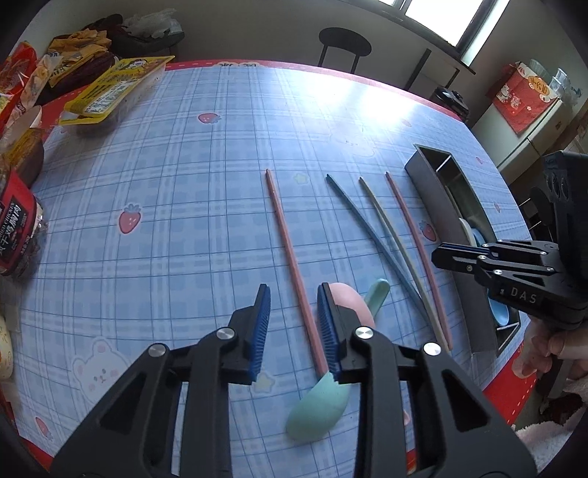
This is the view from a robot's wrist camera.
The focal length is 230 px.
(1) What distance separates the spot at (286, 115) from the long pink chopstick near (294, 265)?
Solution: 0.209 m
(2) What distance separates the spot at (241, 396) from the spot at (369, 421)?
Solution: 0.127 m
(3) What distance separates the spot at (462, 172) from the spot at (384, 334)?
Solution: 0.269 m
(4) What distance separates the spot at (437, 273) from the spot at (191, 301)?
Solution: 0.248 m
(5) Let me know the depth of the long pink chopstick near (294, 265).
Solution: 0.180 m
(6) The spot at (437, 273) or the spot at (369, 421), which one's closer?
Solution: the spot at (369, 421)
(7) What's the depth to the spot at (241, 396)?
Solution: 0.130 m
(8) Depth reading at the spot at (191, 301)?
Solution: 0.153 m
